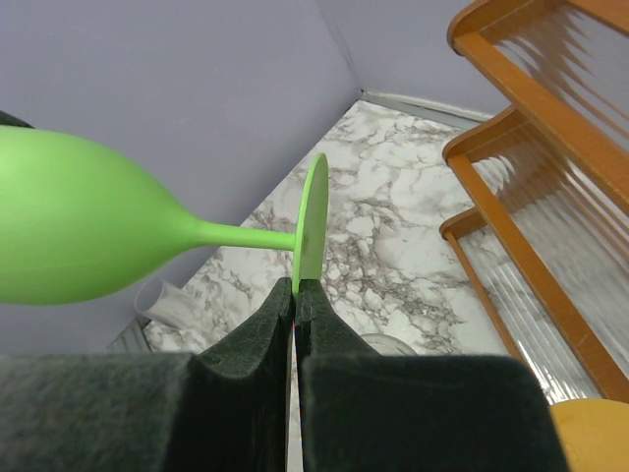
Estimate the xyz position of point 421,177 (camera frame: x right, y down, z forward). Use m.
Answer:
(0.182, -0.105, 0.673)

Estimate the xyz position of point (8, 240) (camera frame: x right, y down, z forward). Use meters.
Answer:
(-0.110, 0.001, 0.137)

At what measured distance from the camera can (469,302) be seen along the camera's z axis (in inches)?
20.27

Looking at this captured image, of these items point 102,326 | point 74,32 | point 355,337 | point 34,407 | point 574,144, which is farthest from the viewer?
point 102,326

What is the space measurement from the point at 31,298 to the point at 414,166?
634mm

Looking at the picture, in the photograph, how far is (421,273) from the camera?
0.57 metres

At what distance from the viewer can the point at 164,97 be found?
27.69 inches

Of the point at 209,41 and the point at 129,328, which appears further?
the point at 129,328

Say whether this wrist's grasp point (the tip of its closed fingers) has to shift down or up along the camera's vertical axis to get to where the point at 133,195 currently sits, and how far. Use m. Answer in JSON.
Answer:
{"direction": "up", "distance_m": 0.035}

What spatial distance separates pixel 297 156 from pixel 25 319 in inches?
25.45

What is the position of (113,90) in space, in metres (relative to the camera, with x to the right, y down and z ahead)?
(-0.346, -0.250, 0.653)

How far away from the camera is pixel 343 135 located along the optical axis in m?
0.85

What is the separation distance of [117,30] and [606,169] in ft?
2.29

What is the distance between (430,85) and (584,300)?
47.2 cm

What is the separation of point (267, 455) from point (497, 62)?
0.34 metres

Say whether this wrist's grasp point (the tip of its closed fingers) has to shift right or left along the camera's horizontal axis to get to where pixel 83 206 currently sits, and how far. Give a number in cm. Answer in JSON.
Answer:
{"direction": "left", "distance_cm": 8.1}

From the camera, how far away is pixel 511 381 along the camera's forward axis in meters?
0.03

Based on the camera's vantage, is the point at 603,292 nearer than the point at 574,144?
No

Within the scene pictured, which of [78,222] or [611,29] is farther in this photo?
[611,29]

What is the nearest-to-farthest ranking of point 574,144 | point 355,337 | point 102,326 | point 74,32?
point 355,337
point 574,144
point 74,32
point 102,326

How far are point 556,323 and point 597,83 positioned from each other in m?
0.18

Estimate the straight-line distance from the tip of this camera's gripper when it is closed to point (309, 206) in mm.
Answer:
31

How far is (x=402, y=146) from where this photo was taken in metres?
0.74

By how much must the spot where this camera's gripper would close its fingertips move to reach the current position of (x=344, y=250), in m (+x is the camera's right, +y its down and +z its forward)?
(0.055, 0.003, 0.522)

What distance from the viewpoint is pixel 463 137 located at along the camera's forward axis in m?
0.44

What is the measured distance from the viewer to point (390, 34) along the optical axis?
0.70 m

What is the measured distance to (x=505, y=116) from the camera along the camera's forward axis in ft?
1.40
